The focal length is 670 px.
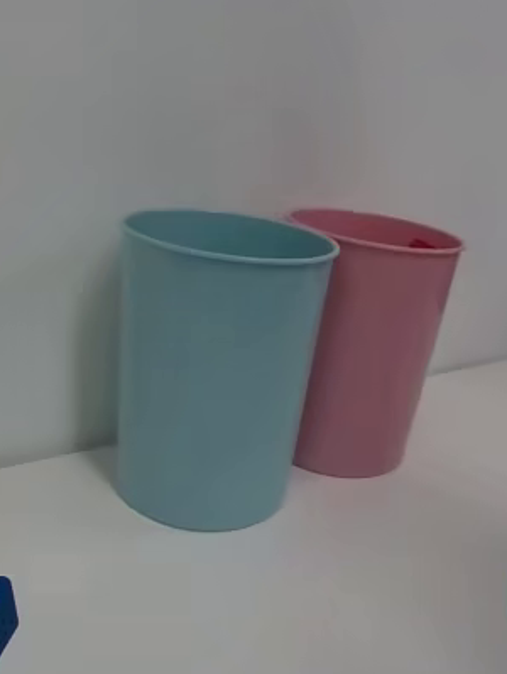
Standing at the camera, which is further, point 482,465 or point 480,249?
point 480,249

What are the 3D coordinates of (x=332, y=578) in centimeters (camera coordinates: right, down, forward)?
(5.7, 17.4, 46.3)

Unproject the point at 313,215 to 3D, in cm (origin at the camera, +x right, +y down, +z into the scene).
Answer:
(5.8, -11.6, 65.6)

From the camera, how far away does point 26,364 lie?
1.785ft

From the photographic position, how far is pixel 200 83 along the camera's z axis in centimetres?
56.0

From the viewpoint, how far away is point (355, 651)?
0.396 metres

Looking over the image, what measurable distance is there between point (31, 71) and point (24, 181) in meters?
0.074

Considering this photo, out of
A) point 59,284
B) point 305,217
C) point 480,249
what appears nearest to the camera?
point 59,284

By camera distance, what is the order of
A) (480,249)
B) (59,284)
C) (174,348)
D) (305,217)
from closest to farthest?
(174,348) → (59,284) → (305,217) → (480,249)

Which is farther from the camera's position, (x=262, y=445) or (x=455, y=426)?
(x=455, y=426)

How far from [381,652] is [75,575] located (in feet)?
0.679

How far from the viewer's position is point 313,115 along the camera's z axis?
635 mm

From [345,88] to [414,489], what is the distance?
1.250ft

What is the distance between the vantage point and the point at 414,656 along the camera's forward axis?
0.396m

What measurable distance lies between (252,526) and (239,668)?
15.2cm

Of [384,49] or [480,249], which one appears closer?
[384,49]

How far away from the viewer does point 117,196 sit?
548 mm

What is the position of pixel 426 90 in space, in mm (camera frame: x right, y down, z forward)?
(179, -253, 708)

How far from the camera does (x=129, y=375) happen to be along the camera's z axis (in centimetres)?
48.7

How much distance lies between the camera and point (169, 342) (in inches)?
17.93

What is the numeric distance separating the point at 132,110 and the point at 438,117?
354mm

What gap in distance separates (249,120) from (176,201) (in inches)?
3.85

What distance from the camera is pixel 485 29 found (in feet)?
2.399
